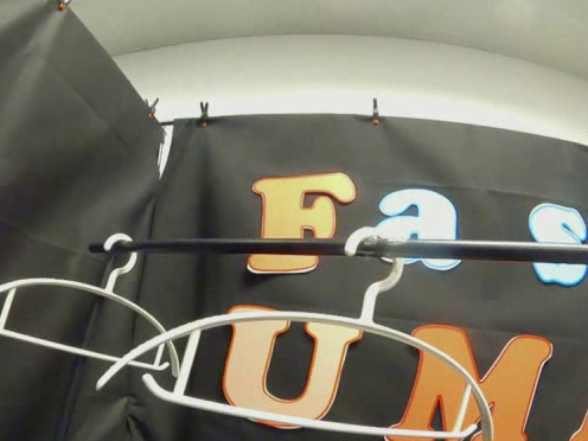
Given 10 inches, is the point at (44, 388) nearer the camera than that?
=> No.
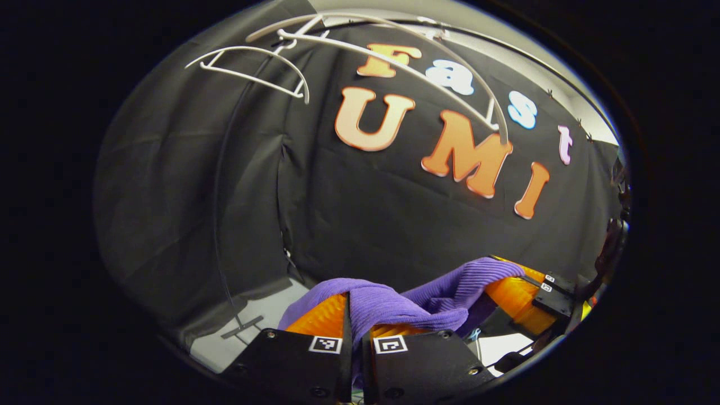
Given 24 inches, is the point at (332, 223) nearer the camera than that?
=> No.
